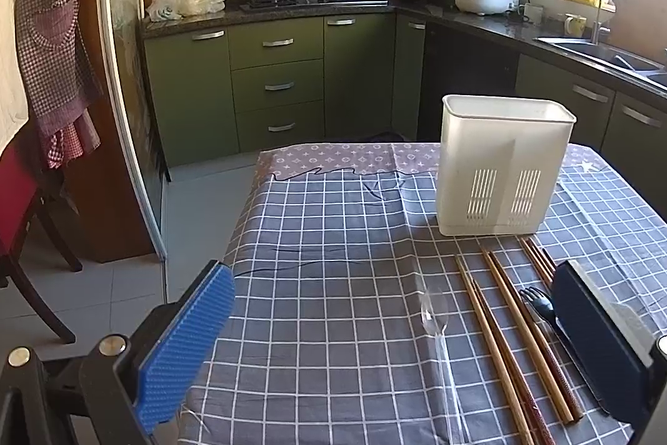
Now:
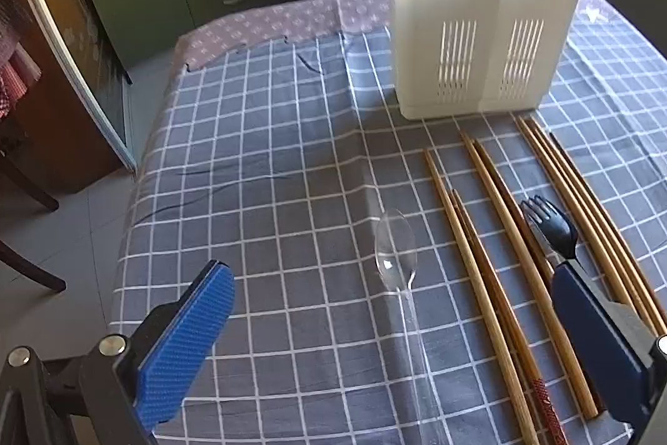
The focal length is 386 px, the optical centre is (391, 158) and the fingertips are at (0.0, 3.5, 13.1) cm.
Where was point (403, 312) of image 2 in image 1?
[438, 348]
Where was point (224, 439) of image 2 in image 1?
[297, 422]
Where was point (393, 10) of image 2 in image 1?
[443, 160]
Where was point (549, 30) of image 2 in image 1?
[544, 178]
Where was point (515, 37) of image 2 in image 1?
[520, 182]
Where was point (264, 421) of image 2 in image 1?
[332, 411]
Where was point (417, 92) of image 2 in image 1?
[453, 216]
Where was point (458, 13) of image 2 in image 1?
[485, 164]
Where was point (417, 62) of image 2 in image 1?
[456, 196]
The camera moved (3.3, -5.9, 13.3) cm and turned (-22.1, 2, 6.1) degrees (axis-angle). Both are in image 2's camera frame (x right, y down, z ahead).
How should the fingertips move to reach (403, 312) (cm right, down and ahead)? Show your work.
Match in image 1: (438, 348)
Lens distortion: too large to triangulate
Depth by eye ≈ 22.2 cm
Right of the camera ≈ 0.7 cm
Down from the camera ≈ 9.4 cm
From the fingertips = (right, down, depth) − fingertips = (0.7, 9.4, 22.2) − (0.0, 3.5, 13.1) = (0.7, 5.9, 9.1) cm
Between the fingers? no
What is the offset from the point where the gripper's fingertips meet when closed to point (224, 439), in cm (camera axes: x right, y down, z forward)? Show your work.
Match in image 1: (297, 422)
Lens distortion: too large to triangulate
Depth by eye ≈ 16.6 cm
Right of the camera ≈ -9.9 cm
Down from the camera ≈ 16.5 cm
From the fingertips = (right, down, depth) − fingertips = (-9.9, 16.5, 16.6) − (0.0, 3.5, 13.1) = (-9.9, 13.0, 3.5) cm
Between the fingers? no
